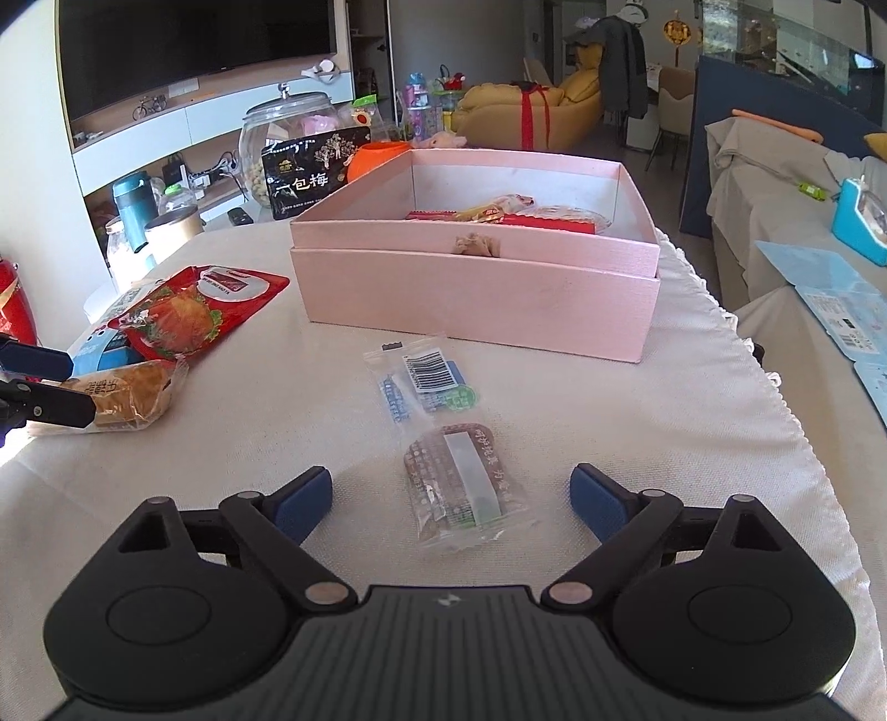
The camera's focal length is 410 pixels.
To slide the black snack bag near (303, 168) toward the centre of the photo, which side of it should I push, left or right? Answer in JSON.
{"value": "left"}
Would the horizontal pixel coordinate of the centre be smaller than that of the black snack bag near (303, 168)? Answer in JSON.
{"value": "no"}
Looking at a transparency of this image from its reverse side, is the long pink box near (580, 294) to the left or right? Answer in JSON.
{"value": "left"}
